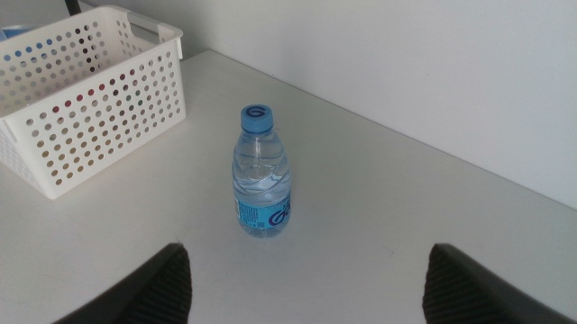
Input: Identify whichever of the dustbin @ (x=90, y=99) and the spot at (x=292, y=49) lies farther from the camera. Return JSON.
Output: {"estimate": "spot at (x=292, y=49)"}
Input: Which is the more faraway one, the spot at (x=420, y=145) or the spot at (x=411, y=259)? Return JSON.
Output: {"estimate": "spot at (x=420, y=145)"}
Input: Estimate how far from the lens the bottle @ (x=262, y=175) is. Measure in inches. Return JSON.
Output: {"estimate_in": 16.8}
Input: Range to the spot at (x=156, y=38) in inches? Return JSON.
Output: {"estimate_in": 25.4}
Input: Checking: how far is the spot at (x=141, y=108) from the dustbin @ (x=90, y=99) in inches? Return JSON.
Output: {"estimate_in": 3.4}
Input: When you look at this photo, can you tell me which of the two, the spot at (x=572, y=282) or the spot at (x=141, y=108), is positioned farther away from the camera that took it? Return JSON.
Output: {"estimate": "spot at (x=141, y=108)"}
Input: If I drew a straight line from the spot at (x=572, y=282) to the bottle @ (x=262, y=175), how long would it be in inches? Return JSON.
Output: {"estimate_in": 14.2}
